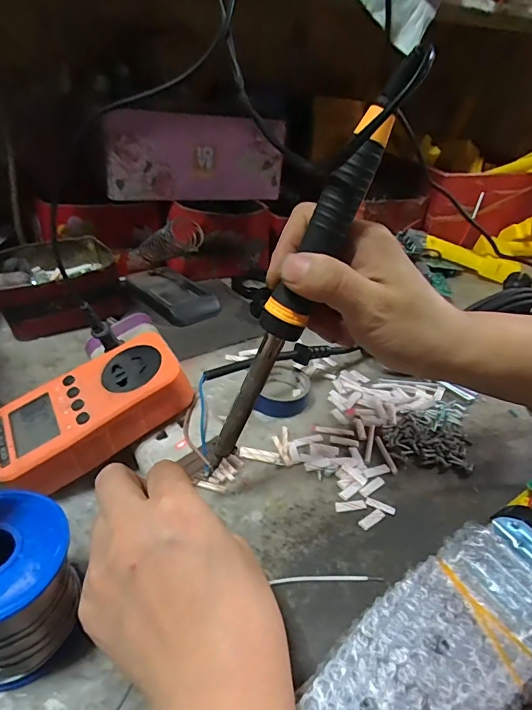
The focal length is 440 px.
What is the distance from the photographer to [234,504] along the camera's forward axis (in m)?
0.29

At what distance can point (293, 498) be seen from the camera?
11.76 inches

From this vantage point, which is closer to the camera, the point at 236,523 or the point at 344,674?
the point at 344,674

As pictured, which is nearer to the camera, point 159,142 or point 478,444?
point 478,444

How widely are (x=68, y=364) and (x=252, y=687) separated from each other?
0.32 m

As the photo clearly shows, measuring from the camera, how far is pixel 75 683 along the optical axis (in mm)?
200

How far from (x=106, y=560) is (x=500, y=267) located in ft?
2.06

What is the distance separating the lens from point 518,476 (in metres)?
0.33

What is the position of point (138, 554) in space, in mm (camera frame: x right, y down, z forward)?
(-52, 81, 175)

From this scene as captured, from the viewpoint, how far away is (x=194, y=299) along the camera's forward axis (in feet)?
1.62

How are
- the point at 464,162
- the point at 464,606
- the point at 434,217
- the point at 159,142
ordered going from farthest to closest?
the point at 464,162 > the point at 434,217 > the point at 159,142 > the point at 464,606

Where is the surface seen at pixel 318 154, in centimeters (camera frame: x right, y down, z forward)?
(7.8, -29.9, 68.3)

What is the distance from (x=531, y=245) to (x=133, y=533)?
0.75m

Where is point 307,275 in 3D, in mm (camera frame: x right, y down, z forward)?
(20, -38, 214)

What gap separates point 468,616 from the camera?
21.7 centimetres

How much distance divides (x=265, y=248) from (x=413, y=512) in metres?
0.38

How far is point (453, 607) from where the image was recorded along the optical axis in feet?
0.72

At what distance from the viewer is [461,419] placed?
14.97 inches

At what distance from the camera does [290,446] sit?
334mm

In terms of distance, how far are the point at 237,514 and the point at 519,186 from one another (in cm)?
70.5

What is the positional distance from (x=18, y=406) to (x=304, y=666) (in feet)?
0.78

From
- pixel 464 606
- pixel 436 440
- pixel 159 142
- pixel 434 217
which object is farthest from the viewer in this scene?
pixel 434 217

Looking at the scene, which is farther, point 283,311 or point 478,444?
point 478,444
